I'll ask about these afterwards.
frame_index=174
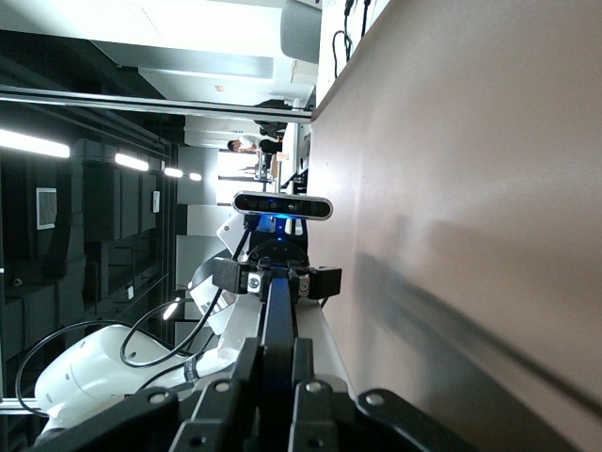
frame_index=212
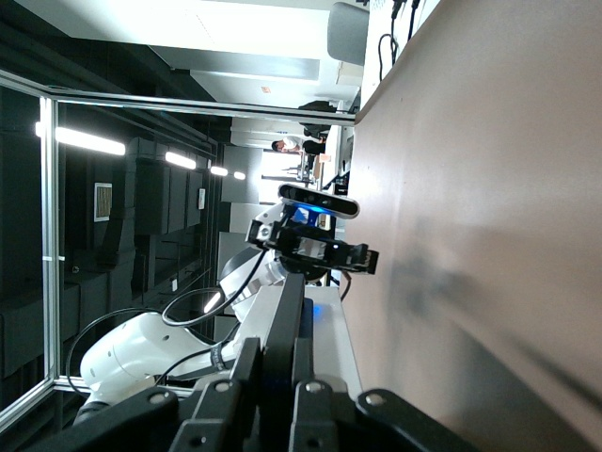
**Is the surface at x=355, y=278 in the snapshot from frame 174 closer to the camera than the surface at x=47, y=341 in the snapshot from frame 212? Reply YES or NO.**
YES

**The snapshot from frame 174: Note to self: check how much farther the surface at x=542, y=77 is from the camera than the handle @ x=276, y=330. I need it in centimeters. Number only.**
6.1

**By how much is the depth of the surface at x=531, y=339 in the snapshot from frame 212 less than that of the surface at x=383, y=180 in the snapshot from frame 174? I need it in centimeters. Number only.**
27.9

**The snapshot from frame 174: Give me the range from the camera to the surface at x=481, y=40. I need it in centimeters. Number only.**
29.8

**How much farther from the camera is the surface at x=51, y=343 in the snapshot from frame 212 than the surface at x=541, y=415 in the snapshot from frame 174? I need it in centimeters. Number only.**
132.7

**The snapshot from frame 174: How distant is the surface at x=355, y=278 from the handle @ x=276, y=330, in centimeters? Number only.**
51.7

